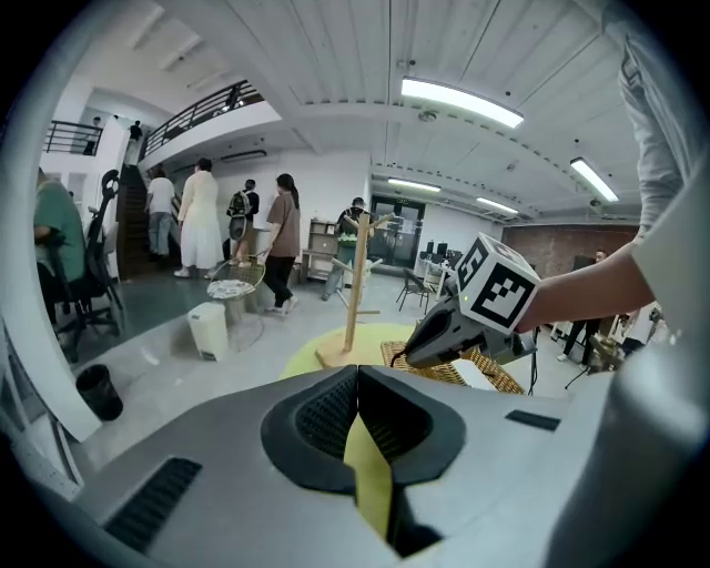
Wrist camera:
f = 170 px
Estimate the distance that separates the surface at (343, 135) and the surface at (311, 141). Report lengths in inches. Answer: 23.3
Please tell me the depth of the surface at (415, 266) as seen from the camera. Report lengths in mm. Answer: 5083
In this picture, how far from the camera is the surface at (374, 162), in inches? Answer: 134.4
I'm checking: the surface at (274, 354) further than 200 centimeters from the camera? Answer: No
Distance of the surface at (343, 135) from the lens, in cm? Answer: 246.2
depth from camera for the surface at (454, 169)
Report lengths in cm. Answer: 290.1
